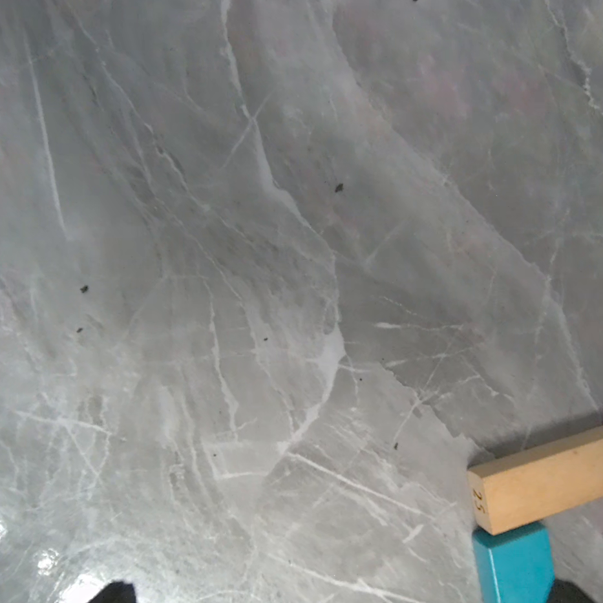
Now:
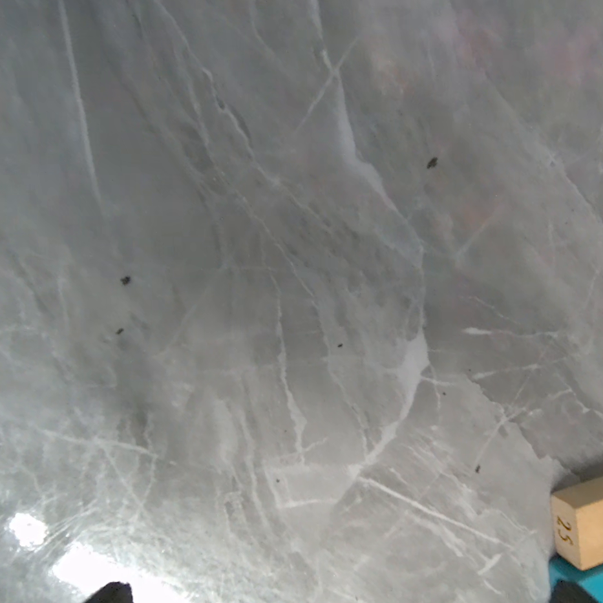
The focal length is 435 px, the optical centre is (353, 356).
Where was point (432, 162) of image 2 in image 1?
[338, 187]
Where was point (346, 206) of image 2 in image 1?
[266, 225]
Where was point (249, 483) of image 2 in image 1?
[190, 457]
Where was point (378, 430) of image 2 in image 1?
[302, 411]
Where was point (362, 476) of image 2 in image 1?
[290, 452]
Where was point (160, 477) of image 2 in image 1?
[113, 451]
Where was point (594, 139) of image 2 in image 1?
[483, 162]
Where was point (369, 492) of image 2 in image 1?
[297, 466]
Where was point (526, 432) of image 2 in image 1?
[439, 413]
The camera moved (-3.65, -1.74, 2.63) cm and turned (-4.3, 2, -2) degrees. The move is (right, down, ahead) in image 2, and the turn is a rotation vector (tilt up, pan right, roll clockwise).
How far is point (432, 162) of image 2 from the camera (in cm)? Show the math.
Same point in image 1: (338, 187)
Lens distortion: small, but non-square pixels can throw off triangulation
Depth by eye ≈ 14.8 cm
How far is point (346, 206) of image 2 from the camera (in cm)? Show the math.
Same point in image 1: (266, 225)
Lens distortion: small, but non-square pixels can throw off triangulation
Depth by eye ≈ 14.2 cm
